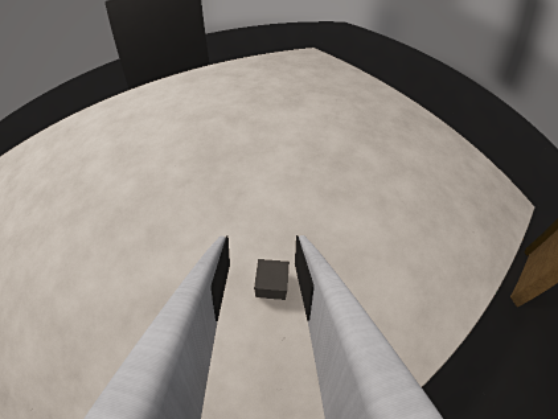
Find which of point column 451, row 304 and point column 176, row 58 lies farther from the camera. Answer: Point column 176, row 58
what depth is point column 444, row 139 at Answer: Around 446 mm
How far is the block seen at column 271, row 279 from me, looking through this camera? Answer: Around 233 mm
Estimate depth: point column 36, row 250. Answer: Around 253 mm
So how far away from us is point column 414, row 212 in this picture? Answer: Around 326 mm
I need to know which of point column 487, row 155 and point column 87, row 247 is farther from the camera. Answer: Point column 487, row 155
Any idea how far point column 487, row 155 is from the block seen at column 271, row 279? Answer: Around 2269 mm
